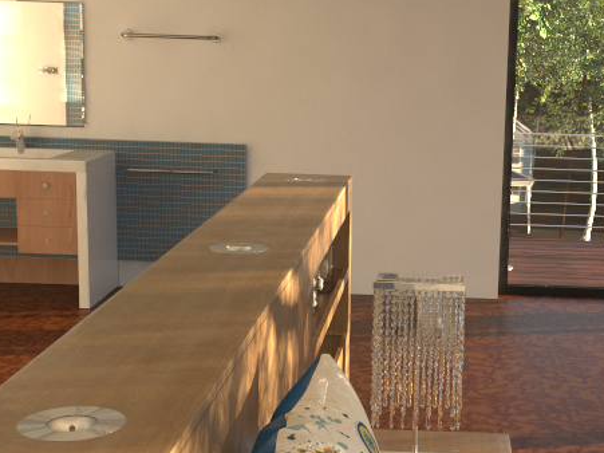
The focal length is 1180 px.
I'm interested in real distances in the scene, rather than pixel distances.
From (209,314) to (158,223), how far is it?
458 cm

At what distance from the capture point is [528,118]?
21.5 ft

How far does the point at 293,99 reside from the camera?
6.58m

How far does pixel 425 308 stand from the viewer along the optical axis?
3.07m

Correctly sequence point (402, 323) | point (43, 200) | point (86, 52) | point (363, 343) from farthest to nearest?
1. point (86, 52)
2. point (43, 200)
3. point (363, 343)
4. point (402, 323)

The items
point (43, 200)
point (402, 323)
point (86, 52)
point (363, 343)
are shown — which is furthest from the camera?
point (86, 52)

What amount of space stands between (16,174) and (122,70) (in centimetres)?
85

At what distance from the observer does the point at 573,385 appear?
501cm

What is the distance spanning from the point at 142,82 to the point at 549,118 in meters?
2.25

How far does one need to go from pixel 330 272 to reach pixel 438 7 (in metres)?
2.93

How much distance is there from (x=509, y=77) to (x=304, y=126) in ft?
3.84

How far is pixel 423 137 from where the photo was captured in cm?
652

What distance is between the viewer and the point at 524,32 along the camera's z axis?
6.47 m

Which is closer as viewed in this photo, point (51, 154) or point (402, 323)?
point (402, 323)

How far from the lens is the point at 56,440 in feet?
5.16

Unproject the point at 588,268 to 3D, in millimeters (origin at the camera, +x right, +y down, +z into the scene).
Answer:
(1636, 240, 6637)

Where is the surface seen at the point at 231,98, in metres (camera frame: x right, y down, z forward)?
(-0.38, -0.70, 6.62)

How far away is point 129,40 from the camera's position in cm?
664

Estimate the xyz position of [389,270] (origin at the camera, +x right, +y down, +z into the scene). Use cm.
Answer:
(49, 25, 667)

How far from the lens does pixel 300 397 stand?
2099 millimetres

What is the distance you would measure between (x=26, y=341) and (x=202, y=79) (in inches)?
69.9

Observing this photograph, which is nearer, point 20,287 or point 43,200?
point 43,200

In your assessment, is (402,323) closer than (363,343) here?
Yes
